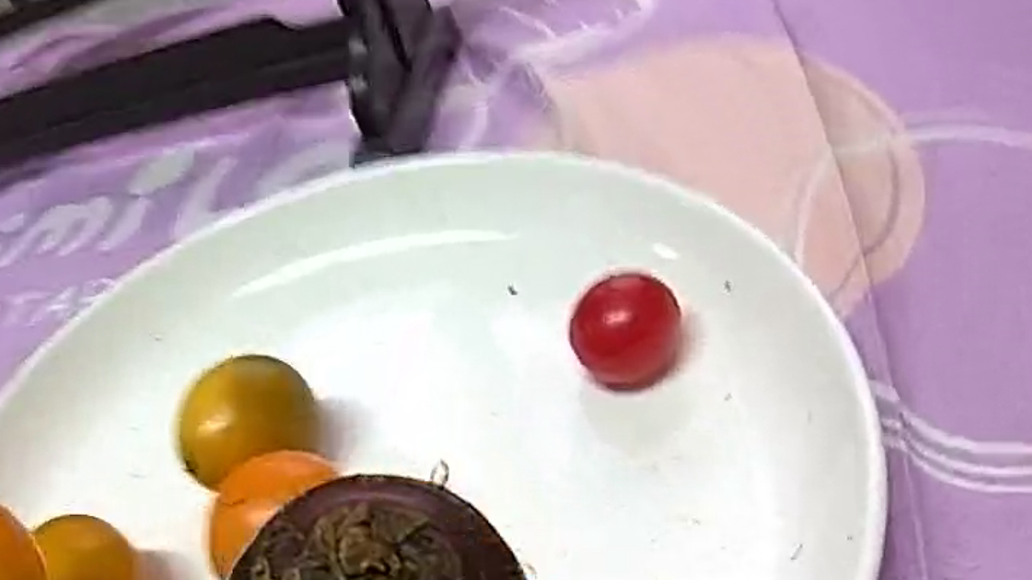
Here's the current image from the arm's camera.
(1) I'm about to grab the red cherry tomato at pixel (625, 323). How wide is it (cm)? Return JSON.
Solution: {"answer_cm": 2.9}
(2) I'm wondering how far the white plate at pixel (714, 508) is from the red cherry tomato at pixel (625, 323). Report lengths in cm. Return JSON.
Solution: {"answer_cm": 5.3}
